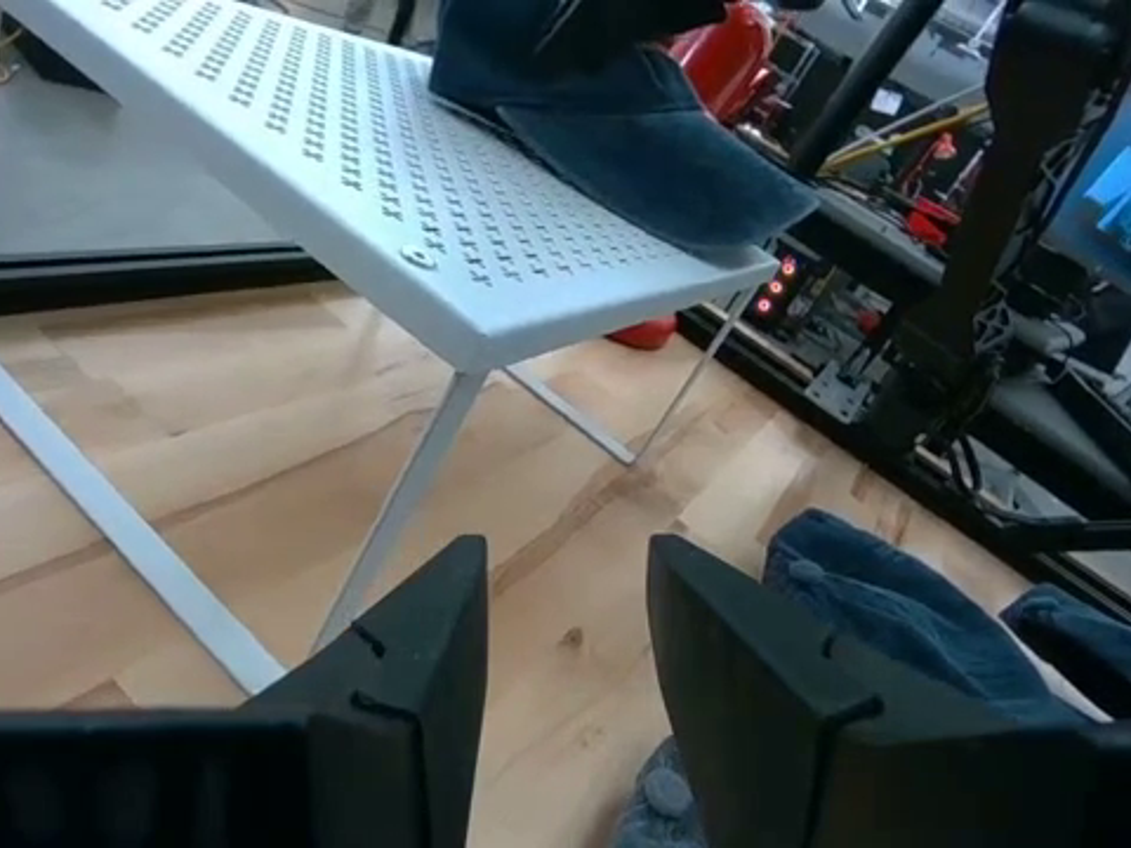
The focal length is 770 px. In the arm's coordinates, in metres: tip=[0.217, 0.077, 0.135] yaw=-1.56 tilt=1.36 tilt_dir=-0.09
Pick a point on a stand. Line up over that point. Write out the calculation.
Stand: pixel (446, 191)
Going straight down, the gripper lands: below the image
Error right in the image ≈ -0.029 m
Error up in the image ≈ 0.155 m
Image right, in the arm's axes = (cos(yaw), sin(yaw)) = (cos(-1.56), sin(-1.56)) = (0.011, -1.000)
Image up, in the arm's axes = (-sin(yaw), cos(yaw)) = (1.000, 0.011)
Move = error right × image right + error up × image up = -0.029 × (0.011, -1.000) + 0.155 × (1.000, 0.011) = (0.155, 0.031) m
New position = tip + move = (0.217, 0.077) + (0.155, 0.031) = (0.372, 0.108) m
Distance to move = √(0.155² + 0.031²) = 0.158 m
Lined up before moving (within 0.02 m)? 0.158 ≥ 0.02, so no
